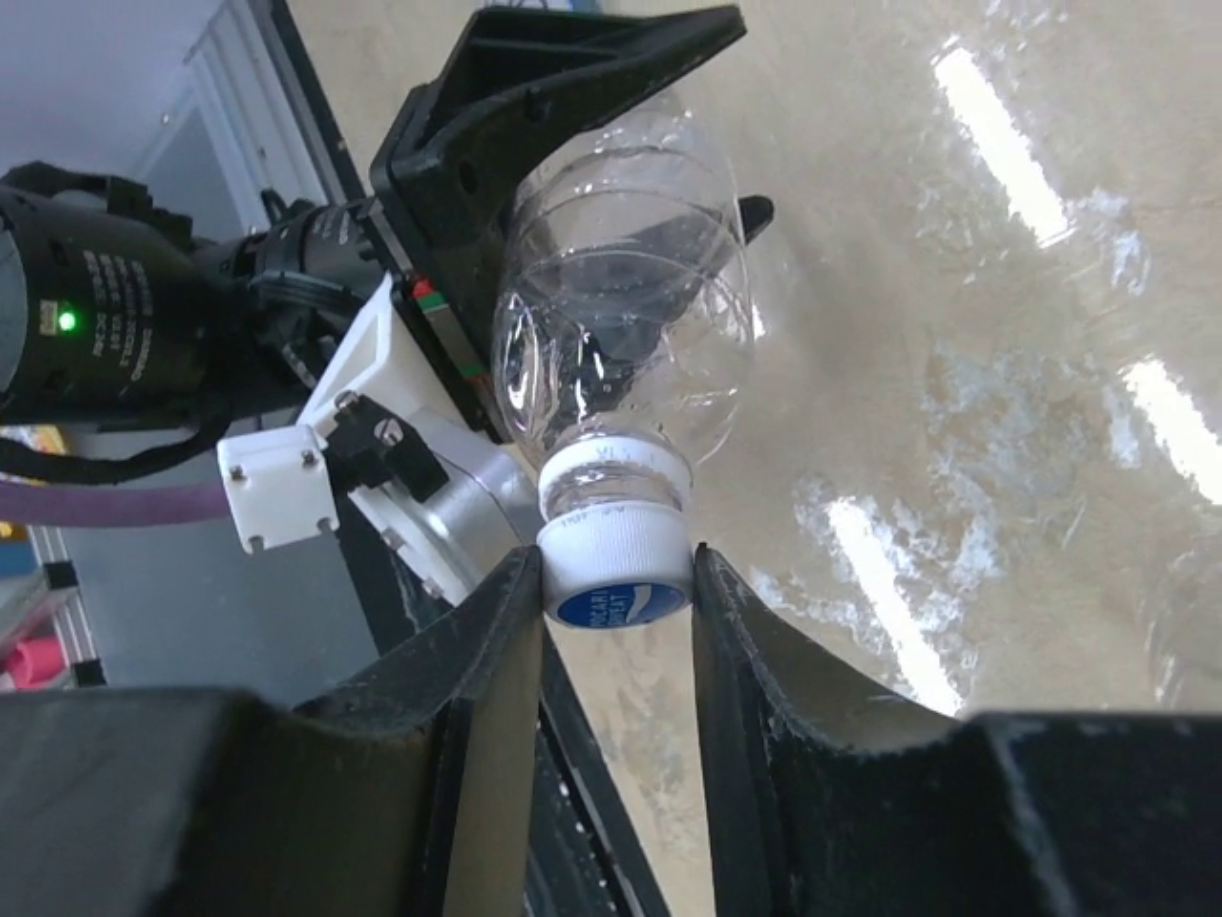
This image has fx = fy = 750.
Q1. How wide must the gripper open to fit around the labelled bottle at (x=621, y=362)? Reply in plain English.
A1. Roughly 6.2 cm.

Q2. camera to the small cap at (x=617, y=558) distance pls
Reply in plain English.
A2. The depth is 13.3 cm.

